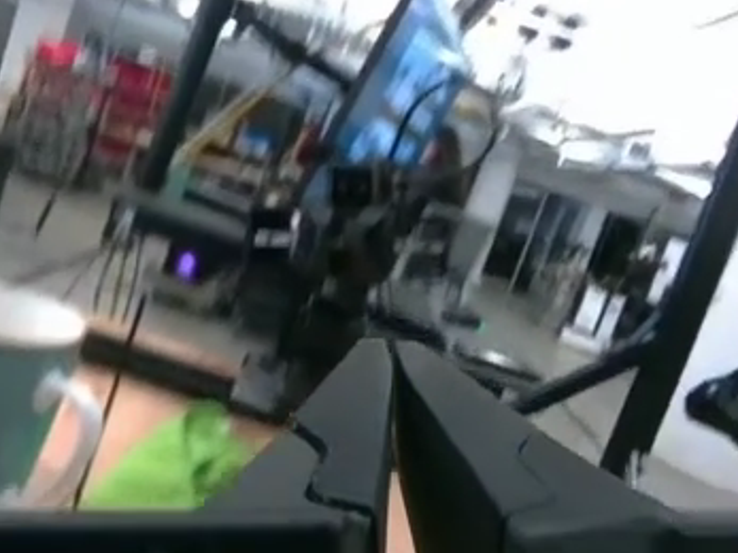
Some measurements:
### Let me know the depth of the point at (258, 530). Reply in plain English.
That's 0.1 ft.

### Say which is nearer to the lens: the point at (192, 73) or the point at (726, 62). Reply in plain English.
The point at (192, 73) is closer.

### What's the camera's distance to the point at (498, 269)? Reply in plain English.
It's roughly 16.3 ft from the lens.

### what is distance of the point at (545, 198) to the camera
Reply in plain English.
Maybe 15.9 ft.

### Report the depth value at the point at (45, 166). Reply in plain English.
Its depth is about 14.6 ft.

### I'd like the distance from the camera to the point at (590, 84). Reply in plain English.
About 15.5 ft.

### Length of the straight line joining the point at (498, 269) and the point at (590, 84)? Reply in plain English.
Just about 4.6 ft.

